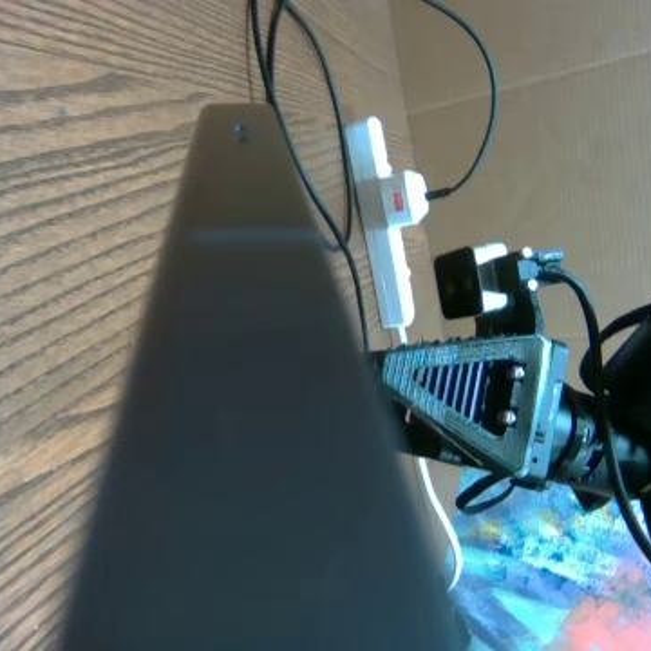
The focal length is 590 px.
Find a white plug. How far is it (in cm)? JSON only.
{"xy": [393, 190], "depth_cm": 54.2}
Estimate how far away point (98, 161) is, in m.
0.226
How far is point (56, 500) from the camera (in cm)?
18.7
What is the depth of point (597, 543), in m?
0.996
